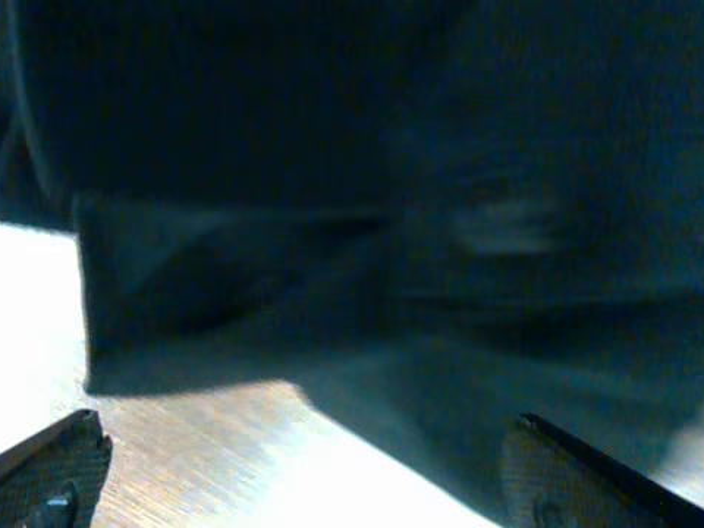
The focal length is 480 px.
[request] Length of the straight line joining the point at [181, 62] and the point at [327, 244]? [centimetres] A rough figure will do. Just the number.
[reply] 8
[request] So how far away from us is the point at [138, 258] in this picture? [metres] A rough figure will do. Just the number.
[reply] 0.18
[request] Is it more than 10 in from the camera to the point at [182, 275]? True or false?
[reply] False.
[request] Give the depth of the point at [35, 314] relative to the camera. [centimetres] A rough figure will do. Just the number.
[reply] 19
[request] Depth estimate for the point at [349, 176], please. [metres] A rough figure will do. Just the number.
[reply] 0.17
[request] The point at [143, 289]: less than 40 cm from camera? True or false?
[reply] True.
